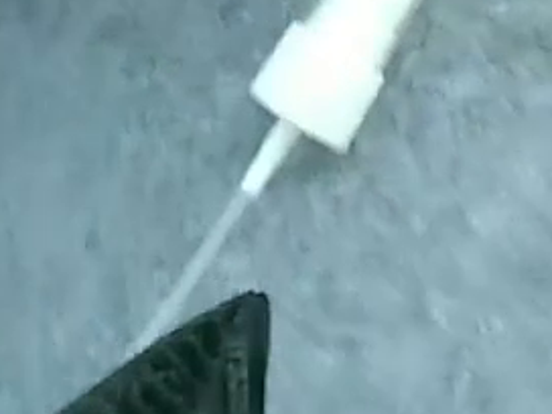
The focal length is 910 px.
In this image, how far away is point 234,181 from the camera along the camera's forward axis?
7.85 inches

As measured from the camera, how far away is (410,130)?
18.9 centimetres

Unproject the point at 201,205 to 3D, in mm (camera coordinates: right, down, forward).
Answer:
(-16, 0, 202)

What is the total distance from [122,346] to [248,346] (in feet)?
0.333

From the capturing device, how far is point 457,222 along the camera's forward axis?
0.622 ft

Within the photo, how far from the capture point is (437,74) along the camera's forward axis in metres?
0.186

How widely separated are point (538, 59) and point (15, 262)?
12.5 centimetres

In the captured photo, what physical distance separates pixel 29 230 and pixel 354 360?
7.9 cm

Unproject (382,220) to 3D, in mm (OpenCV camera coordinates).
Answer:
(23, 3, 193)

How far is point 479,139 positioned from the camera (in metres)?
0.186

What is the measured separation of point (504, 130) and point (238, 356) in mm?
94

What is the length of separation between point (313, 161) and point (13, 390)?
0.293 ft

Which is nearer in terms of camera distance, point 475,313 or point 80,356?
point 475,313

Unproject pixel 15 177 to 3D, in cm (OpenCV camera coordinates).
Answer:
(-5.9, -0.7, 21.1)

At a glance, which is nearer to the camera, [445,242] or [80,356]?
[445,242]

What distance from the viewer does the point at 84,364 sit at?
0.702 feet

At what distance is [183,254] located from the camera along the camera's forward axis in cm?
20.5

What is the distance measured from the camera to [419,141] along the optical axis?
7.44 inches

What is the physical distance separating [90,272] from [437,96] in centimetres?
8.7

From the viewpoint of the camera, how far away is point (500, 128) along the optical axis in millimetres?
185
